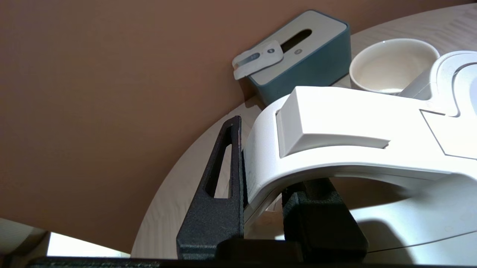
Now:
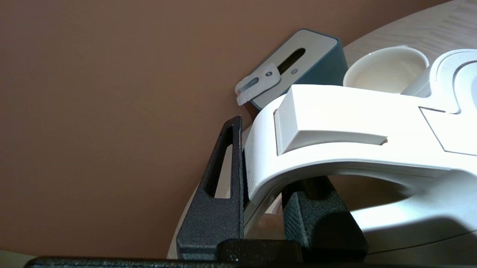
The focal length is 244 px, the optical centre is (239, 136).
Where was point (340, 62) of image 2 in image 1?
[346, 49]
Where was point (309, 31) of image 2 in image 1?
[317, 13]
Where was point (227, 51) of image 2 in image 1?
[230, 19]
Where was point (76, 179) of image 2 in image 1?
[50, 135]
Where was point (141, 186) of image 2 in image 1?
[121, 151]
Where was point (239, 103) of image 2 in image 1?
[236, 77]
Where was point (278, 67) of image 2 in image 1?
[281, 45]
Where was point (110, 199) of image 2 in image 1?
[85, 161]
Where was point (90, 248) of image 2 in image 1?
[58, 210]
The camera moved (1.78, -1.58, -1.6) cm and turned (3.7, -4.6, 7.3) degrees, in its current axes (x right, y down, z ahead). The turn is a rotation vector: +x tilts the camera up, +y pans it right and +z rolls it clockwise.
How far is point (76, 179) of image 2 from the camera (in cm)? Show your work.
In image 1: (50, 135)
Lens distortion: small
Without the rotation = (50, 135) rotated by (-3.7, 4.6, -7.3) degrees = (81, 172)
Parallax in y = 172 - 179 = -7 px, too small to triangulate
Estimated depth ≈ 43.1 cm
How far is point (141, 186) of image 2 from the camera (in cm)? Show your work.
In image 1: (121, 151)
Lens distortion: small
Without the rotation = (121, 151) rotated by (-3.7, 4.6, -7.3) degrees = (147, 179)
Parallax in y = 179 - 186 = -7 px, too small to triangulate
Estimated depth ≈ 50.0 cm
